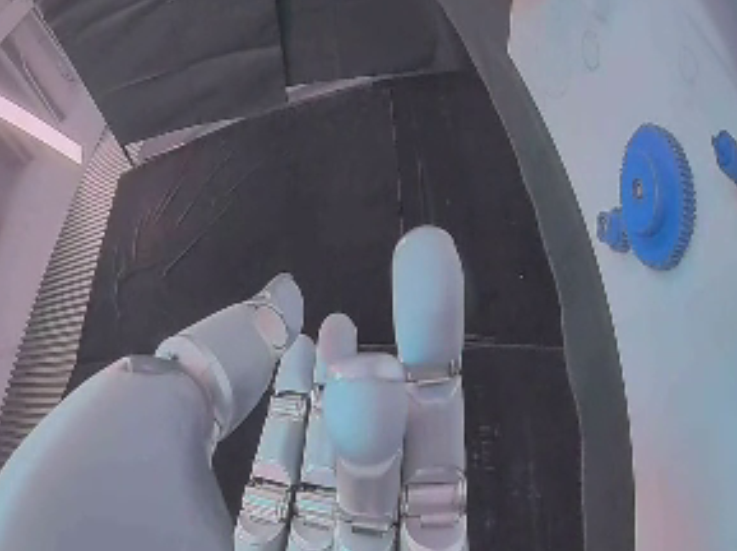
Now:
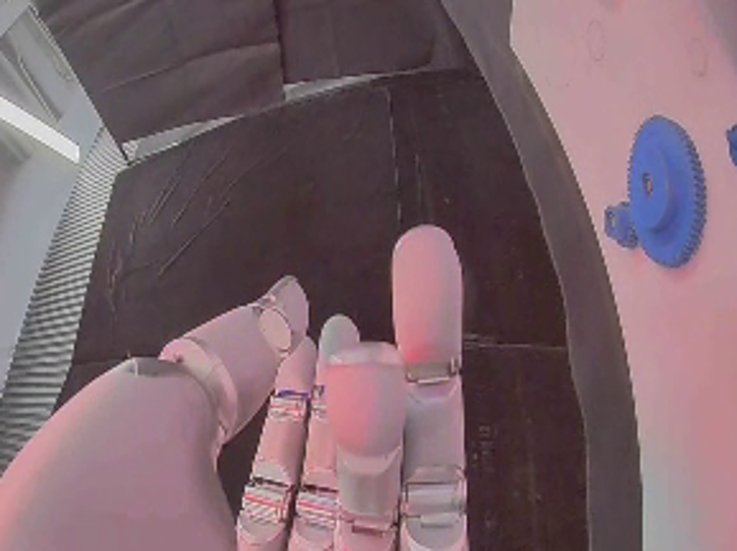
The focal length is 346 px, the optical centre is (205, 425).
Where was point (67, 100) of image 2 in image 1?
[71, 102]
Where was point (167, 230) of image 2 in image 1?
[170, 232]
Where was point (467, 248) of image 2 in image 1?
[468, 249]
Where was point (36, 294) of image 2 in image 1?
[40, 294]
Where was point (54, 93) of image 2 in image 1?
[58, 94]
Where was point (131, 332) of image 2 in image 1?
[134, 333]
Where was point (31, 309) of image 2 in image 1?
[35, 310]
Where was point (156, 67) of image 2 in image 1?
[160, 70]
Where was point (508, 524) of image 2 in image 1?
[508, 522]
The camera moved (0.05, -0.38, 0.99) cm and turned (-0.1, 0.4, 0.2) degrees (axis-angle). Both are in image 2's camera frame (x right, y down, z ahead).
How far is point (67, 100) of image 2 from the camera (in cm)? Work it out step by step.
Same point in image 1: (71, 102)
Lens distortion: too large to triangulate
Estimated depth ≈ 214.2 cm
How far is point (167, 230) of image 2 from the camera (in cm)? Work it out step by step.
Same point in image 1: (170, 232)
Lens distortion: too large to triangulate
Estimated depth ≈ 111.2 cm
